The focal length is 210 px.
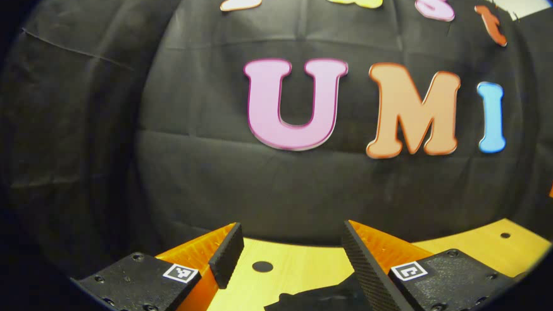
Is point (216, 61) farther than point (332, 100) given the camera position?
Yes

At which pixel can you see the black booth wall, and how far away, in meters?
[292, 197], 0.546 meters

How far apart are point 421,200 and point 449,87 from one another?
0.395 metres

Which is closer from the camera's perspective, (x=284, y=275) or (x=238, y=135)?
(x=284, y=275)

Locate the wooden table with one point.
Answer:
[242,305]

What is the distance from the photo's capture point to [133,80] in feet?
1.746

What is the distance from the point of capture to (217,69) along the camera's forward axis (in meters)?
0.576

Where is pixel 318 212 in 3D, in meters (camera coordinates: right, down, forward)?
(0.114, 0.185, 0.536)

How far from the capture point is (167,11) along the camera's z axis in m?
0.546

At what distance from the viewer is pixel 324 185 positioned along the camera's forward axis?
527mm

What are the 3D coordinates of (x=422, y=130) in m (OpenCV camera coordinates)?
(0.402, -0.064, 0.441)

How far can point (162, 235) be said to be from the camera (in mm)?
635

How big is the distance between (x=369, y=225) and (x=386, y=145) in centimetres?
27.1

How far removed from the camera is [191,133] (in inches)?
23.41

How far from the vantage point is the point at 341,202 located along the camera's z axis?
522 mm

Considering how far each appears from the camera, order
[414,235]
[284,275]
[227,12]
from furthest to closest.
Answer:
1. [227,12]
2. [414,235]
3. [284,275]

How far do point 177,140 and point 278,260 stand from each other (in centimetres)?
50.7

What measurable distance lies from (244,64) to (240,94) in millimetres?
108

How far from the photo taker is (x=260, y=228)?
1.866 feet
